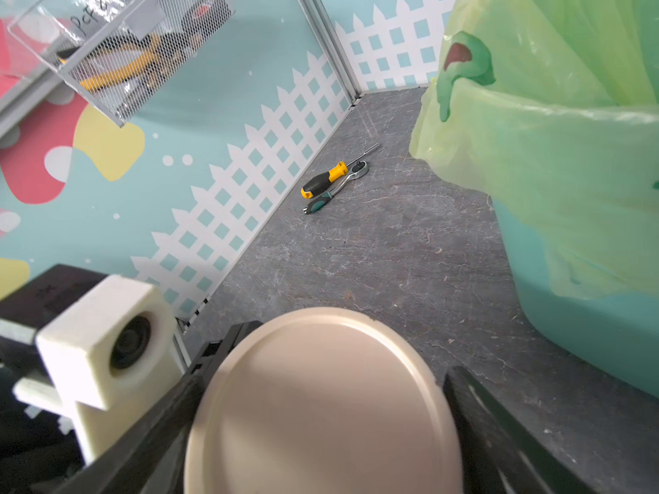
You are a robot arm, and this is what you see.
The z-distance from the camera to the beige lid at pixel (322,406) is 86 millimeters.
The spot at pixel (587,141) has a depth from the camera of 89 millimeters.
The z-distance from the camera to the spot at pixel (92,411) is 100 millimeters.
